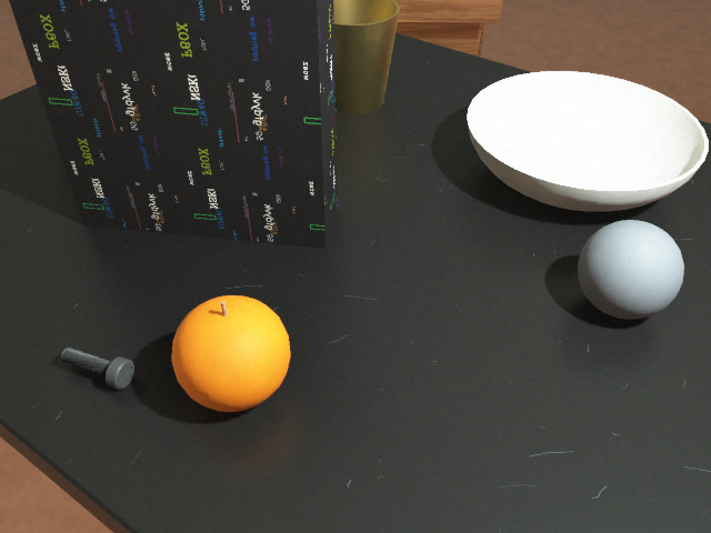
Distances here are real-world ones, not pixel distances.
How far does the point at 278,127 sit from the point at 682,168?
33.5 cm

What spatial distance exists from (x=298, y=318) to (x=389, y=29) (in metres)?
0.306

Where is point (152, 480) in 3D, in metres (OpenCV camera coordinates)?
(-0.113, 0.119, 0.384)

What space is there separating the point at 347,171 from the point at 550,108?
0.676 feet

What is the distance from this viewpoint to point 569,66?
2.748 meters

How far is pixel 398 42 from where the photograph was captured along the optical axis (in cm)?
81.4

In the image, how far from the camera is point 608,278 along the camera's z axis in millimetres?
441

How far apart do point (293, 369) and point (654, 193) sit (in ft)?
0.971

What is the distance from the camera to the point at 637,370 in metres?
0.443

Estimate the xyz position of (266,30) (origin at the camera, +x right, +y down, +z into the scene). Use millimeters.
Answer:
(-55, -145, 423)

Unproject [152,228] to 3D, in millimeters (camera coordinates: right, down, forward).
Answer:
(-160, -30, 546)

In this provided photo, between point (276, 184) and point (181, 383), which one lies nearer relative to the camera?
point (181, 383)

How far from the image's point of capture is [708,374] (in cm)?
44.0

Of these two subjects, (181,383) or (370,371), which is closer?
(181,383)

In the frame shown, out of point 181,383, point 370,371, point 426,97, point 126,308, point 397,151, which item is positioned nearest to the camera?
point 181,383

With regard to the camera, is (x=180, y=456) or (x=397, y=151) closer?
(x=180, y=456)

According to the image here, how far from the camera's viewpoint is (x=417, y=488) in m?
0.380

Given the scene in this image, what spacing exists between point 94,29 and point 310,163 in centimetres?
16.2

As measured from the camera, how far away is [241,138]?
1.567 ft

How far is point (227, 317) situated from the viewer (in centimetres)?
38.9

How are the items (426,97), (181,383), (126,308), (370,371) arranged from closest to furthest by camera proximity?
(181,383)
(370,371)
(126,308)
(426,97)

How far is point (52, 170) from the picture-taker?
2.013ft

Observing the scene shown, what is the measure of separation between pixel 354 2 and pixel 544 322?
386 millimetres
